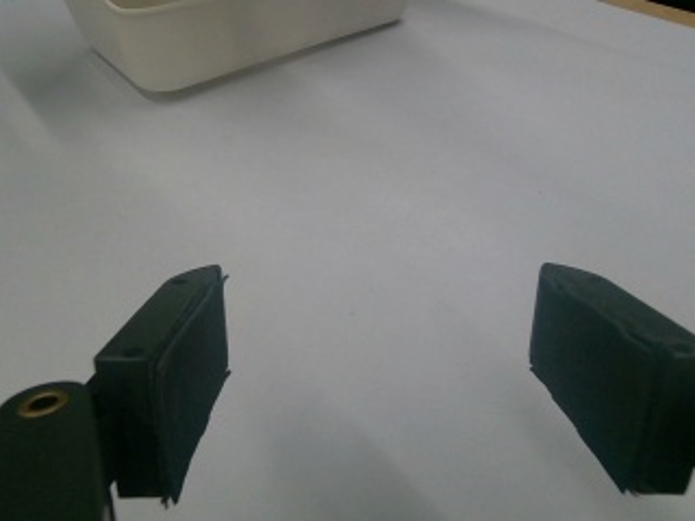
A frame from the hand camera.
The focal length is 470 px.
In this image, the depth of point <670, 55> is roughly 0.32 m.
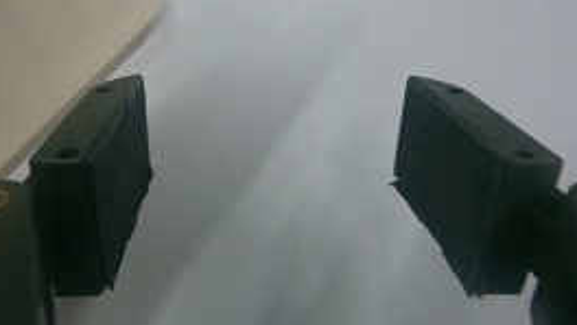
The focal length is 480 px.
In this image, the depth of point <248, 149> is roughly 0.14 m.
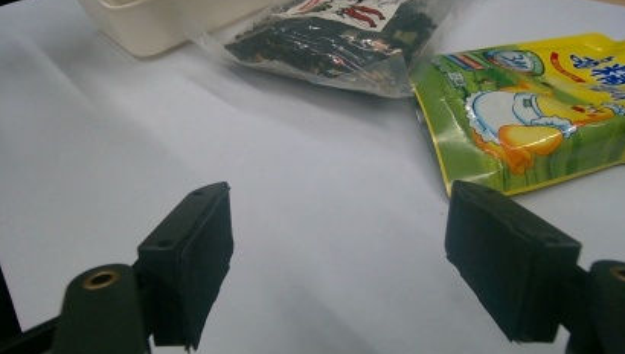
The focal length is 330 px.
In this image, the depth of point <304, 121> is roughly 0.24 m.
